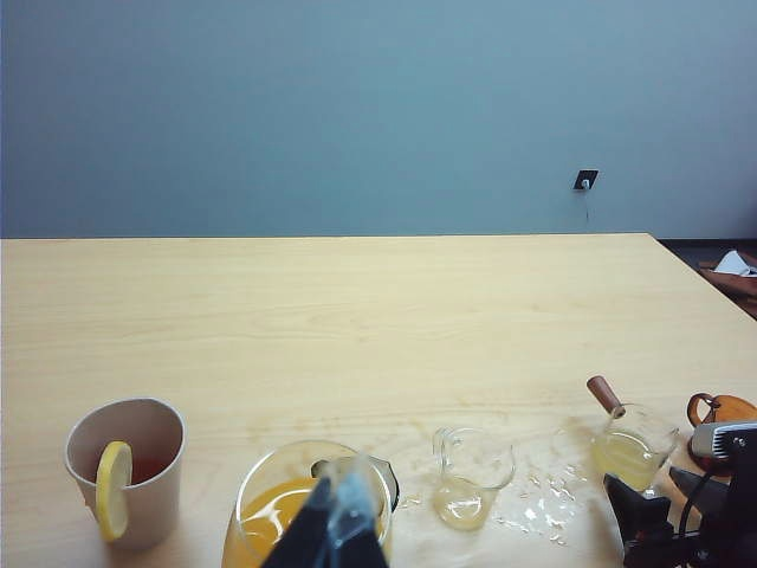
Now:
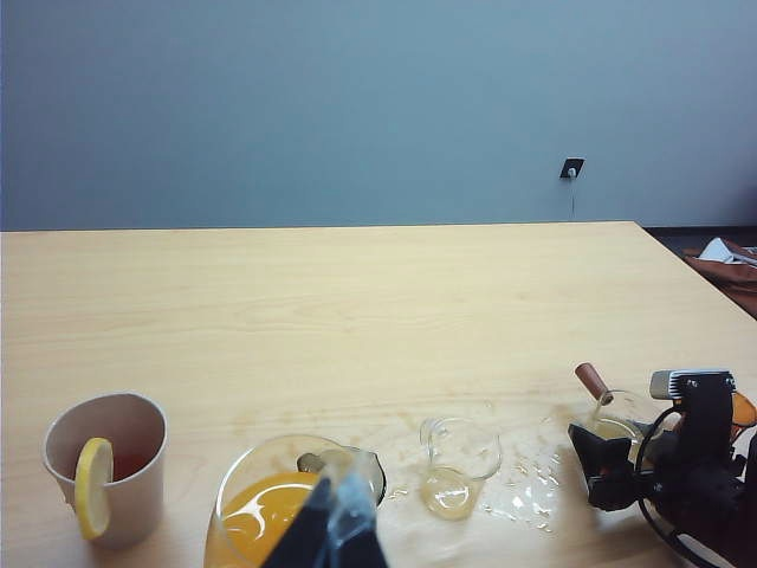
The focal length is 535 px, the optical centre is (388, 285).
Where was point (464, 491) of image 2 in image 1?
[476, 502]
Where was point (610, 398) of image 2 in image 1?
[623, 411]
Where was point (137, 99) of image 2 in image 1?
[156, 110]
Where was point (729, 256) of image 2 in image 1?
[745, 269]
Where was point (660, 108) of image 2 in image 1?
[675, 120]
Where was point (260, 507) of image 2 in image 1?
[277, 511]
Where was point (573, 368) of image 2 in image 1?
[584, 381]
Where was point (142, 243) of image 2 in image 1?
[161, 251]
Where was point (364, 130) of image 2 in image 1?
[378, 141]
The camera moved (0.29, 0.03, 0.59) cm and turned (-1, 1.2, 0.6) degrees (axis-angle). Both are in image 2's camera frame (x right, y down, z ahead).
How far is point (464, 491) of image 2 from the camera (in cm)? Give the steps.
Match in image 1: (476, 502)
Lens distortion: small
With the camera's turn undone = (476, 502) rotated by (1, -1.2, -0.6) degrees = (466, 490)
Shift in x = 466 - 464 = 2 px, too small to triangulate
Depth: about 46.4 cm
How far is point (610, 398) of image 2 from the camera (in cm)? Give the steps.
Match in image 1: (623, 411)
Lens distortion: small
With the camera's turn undone = (623, 411) rotated by (1, -1.2, -0.6) degrees = (610, 398)
Shift in x = 610 - 610 = 0 px, too small to triangulate
Depth: about 52.7 cm
